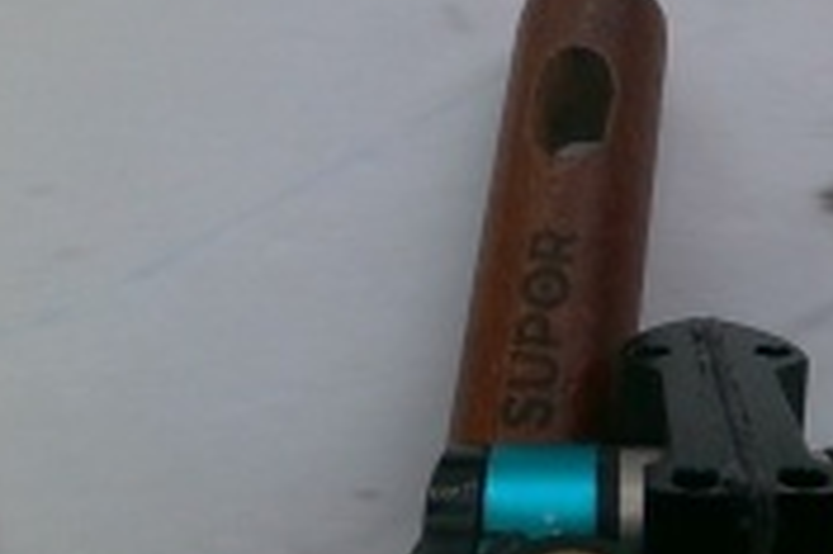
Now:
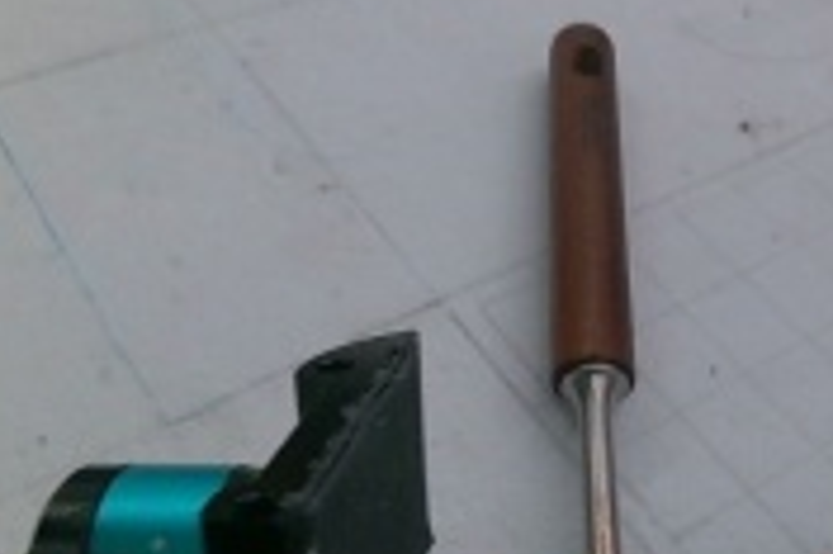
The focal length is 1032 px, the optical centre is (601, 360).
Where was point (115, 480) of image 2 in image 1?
on the gripper
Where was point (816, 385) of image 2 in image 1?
out of view
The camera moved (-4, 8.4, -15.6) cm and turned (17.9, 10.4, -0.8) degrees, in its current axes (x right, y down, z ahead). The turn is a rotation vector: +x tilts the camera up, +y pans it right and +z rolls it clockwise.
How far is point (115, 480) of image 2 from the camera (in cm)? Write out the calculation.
Match in image 1: it moves with the camera, so can't triangulate
Depth ≈ 8.2 cm
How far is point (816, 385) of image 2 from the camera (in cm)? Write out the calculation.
Match in image 1: out of view, so can't triangulate
Depth ≈ 23.0 cm
